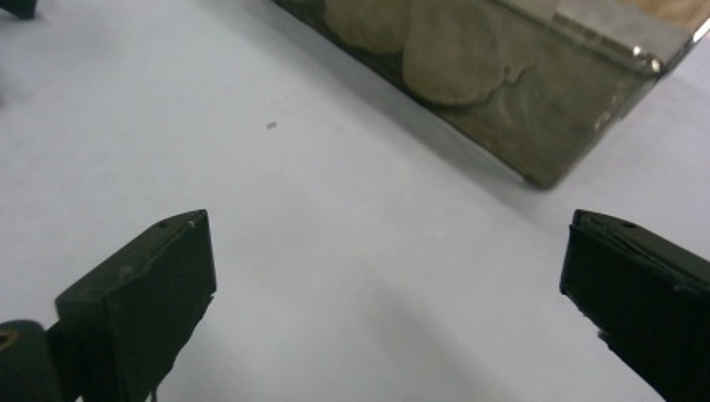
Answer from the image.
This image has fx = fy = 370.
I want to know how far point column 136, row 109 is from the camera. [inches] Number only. 8.5
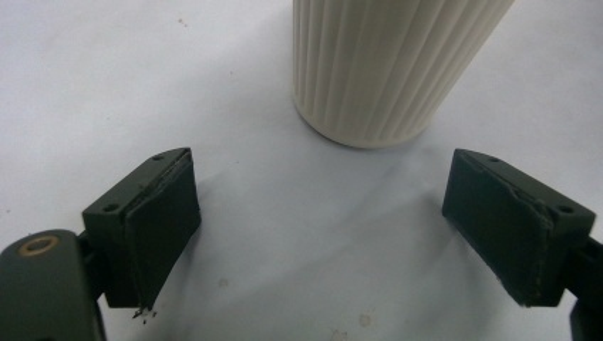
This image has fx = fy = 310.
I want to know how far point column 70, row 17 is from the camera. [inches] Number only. 5.4
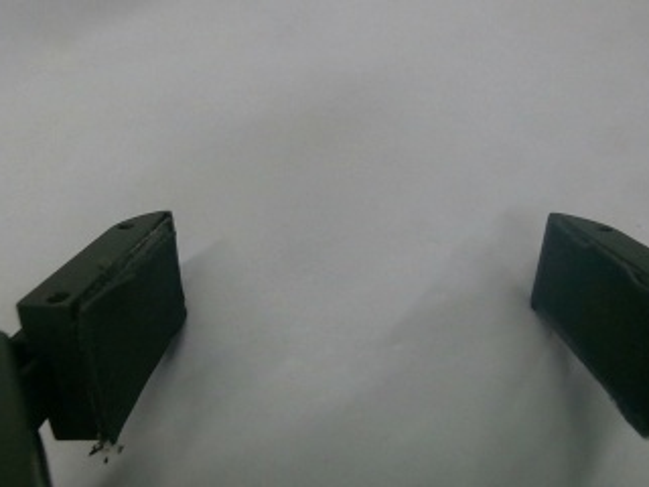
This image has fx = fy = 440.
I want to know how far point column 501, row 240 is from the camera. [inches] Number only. 4.3
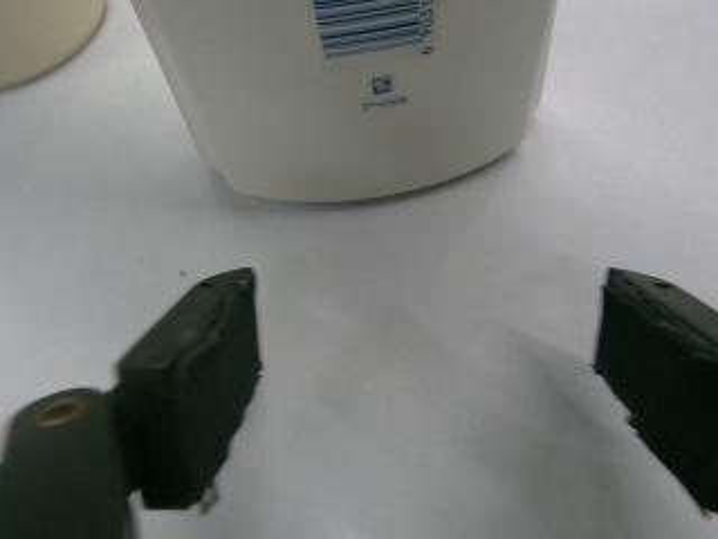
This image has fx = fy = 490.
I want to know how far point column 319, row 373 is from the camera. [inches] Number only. 4.8
